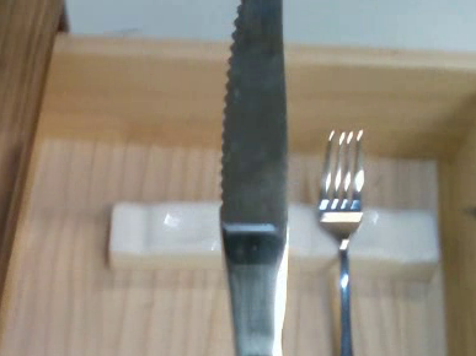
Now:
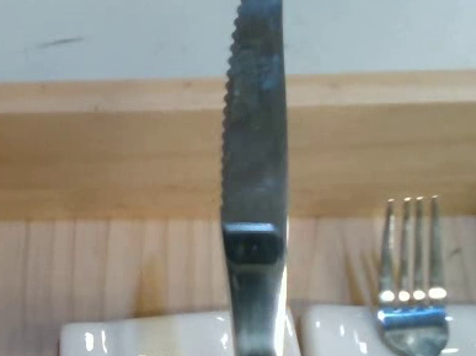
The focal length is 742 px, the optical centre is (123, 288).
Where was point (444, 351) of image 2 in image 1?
[357, 231]
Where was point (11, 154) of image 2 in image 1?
[93, 85]
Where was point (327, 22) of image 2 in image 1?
[313, 34]
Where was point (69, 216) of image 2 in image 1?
[123, 139]
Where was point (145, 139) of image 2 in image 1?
[179, 81]
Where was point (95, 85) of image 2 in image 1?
[152, 42]
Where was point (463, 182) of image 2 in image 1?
[382, 130]
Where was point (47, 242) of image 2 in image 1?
[106, 155]
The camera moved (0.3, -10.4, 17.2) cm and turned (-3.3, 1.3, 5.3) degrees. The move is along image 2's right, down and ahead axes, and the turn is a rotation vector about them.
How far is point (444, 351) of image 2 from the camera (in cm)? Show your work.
Match in image 1: (357, 231)
Lens distortion: small
Without the rotation = (357, 231) rotated by (3.3, -1.3, -5.3) degrees = (332, 168)
Parallax in y = 168 − 351 = -183 px
Pixels from centre = 168 − 288 = -120 px
Depth = (focal length × move down − pixels from centre × move ahead) / parallax = (742 × (-10.4) − (-120) × 17.2) / (-183) = (-7716.8 − (-2064)) / (-183) = -5652.8 / (-183) = 30.9 cm
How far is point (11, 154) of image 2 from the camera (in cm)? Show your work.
Match in image 1: (93, 85)
Lens distortion: small
Without the rotation = (93, 85) rotated by (3.3, -1.3, -5.3) degrees = (54, 43)
Parallax in y = 43 − 154 = -111 px
Pixels from centre = 43 − 288 = -245 px
Depth = (focal length × move down − pixels from centre × move ahead) / parallax = (742 × (-10.4) − (-245) × 17.2) / (-111) = (-7716.8 − (-4214)) / (-111) = -3502.8 / (-111) = 31.6 cm
